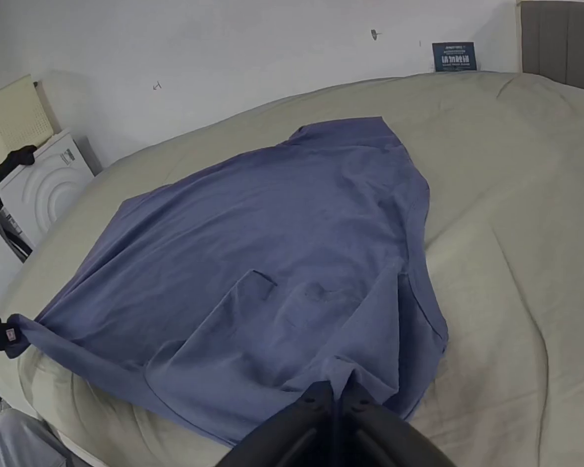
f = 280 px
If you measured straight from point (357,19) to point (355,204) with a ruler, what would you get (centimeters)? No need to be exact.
~97 cm
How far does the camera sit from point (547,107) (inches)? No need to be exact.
Roughly 16 in.
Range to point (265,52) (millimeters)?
Estimated at 1014 mm.
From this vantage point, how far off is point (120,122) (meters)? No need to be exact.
Its depth is about 1.30 m.
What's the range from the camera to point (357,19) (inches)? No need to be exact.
Point (357,19) sits about 34 in away.
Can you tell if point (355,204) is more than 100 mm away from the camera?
Yes.
